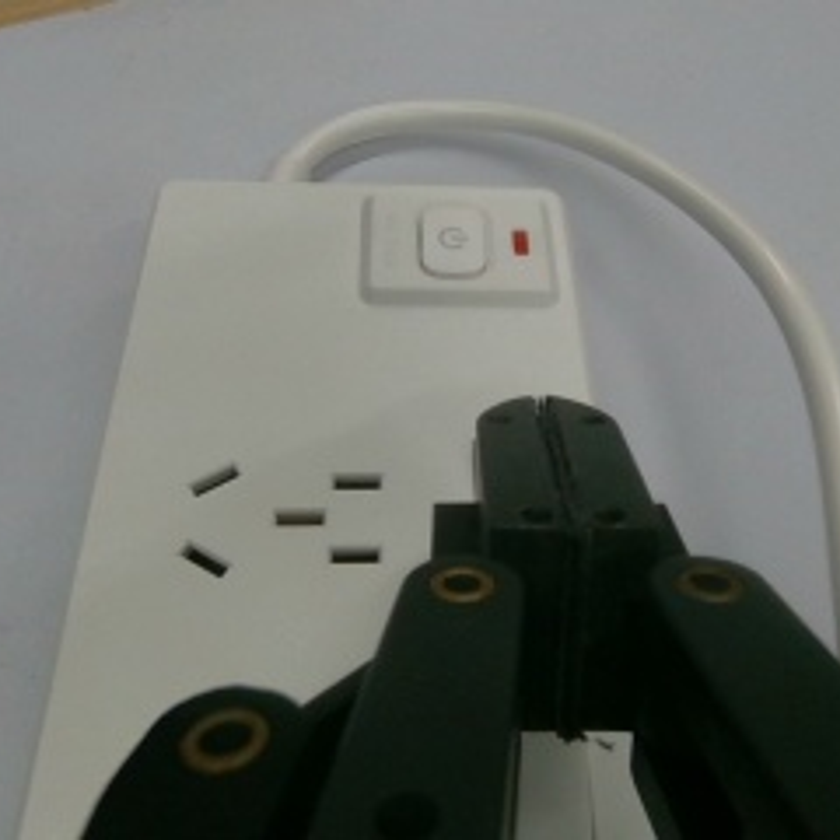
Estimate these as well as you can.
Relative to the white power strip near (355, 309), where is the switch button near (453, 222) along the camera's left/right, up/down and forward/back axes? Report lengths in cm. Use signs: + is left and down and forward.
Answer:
(-1.8, -1.9, 1.0)
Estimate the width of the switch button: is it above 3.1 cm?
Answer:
no
